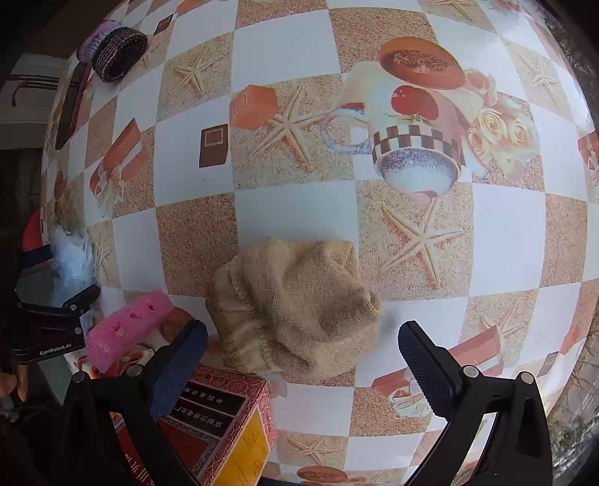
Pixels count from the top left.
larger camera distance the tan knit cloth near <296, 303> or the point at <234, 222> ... point at <234, 222>
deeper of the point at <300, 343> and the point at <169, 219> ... point at <169, 219>
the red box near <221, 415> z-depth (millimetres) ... 109
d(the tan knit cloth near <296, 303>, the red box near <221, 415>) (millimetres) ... 90
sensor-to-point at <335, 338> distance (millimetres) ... 97
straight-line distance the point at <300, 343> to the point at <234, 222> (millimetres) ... 75
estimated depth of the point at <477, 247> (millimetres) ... 100
